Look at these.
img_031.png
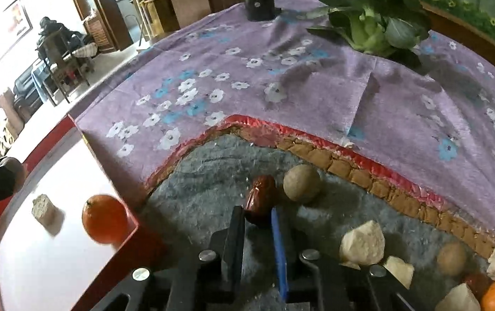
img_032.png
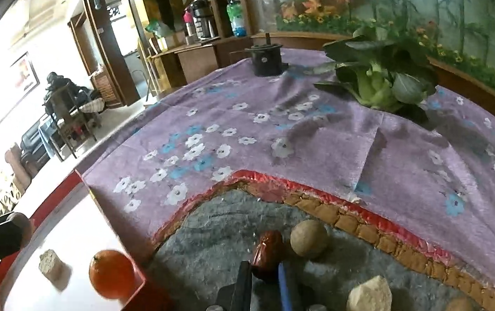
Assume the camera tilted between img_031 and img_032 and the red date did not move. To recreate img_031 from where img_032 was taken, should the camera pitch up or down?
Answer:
down
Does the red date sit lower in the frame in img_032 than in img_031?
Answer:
yes
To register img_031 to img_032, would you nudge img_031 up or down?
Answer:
down
